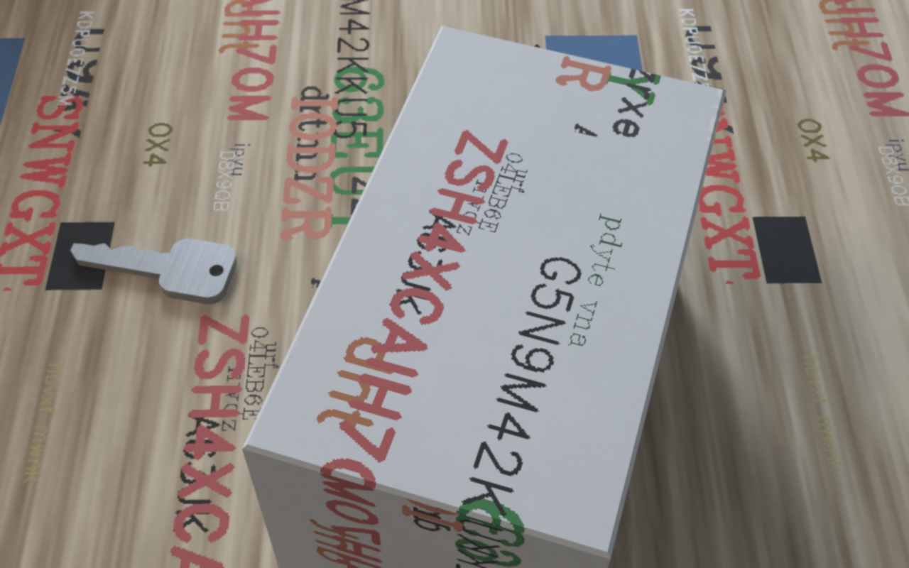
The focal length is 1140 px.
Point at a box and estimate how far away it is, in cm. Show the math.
Position in the image: (488, 319)
Edges: (320, 284), (657, 367)
Size in the image = √((657 − 320)² + (367 − 284)²) = 347 px
Physical size ≈ 6.7 cm
Depth = focal length × physical size ÷ size in the image = 1140 × 6.7 ÷ 347 = 22.0 cm
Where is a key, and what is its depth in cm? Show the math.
Position in the image: (171, 268)
Edges: (71, 249), (231, 277)
Size in the image = √((231 − 71)² + (277 − 249)²) = 162 px
Physical size ≈ 4.6 cm
Depth = focal length × physical size ÷ size in the image = 1140 × 4.6 ÷ 162 = 32.4 cm
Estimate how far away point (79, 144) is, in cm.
34.1
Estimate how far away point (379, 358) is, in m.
0.214
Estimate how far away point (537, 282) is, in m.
0.224
